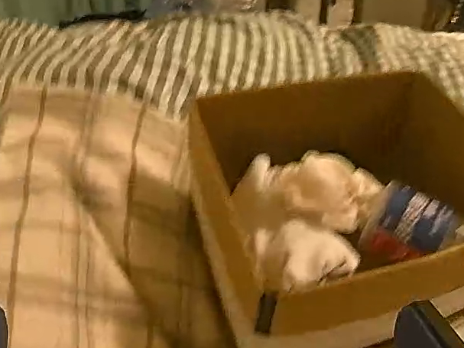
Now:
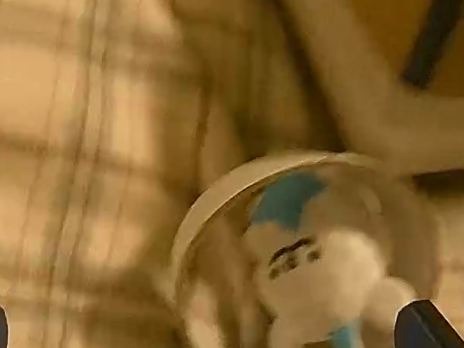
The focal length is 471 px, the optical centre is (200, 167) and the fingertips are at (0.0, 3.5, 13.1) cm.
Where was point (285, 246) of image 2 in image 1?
out of view
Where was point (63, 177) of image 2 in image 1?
out of view
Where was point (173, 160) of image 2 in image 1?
out of view
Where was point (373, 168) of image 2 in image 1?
out of view
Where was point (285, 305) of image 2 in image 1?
out of view
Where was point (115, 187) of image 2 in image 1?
out of view
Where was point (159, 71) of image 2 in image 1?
[120, 316]
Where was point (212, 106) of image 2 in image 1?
[155, 336]
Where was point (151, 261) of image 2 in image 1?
out of view
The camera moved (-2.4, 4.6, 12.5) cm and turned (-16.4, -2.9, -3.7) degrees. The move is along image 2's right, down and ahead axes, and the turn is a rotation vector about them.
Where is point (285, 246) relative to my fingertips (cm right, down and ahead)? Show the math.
In image 1: out of view, so can't triangulate
Depth ≈ 15.0 cm
Right of the camera = (x - centre x) · depth / focal length = (285 - 200) · 15.0 / 471 = 2.7 cm
Down from the camera = (y - centre y) · depth / focal length = (246 - 167) · 15.0 / 471 = 2.5 cm
Offset = (right, down, depth) - fingertips = (2.7, 2.5, 15.0) - (0.0, 3.5, 13.1) = (2.7, -1.0, 1.9) cm
If I closed now, would that point be between the fingertips? no
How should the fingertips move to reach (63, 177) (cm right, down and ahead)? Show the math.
In image 1: out of view, so can't triangulate
Depth ≈ 16.4 cm
Right of the camera = (x - centre x) · depth / focal length = (63 - 200) · 16.4 / 471 = -4.8 cm
Down from the camera = (y - centre y) · depth / focal length = (177 - 167) · 16.4 / 471 = 0.3 cm
Offset = (right, down, depth) - fingertips = (-4.8, 0.3, 16.4) - (0.0, 3.5, 13.1) = (-4.8, -3.2, 3.3) cm
If I closed now, would that point be between the fingertips? no
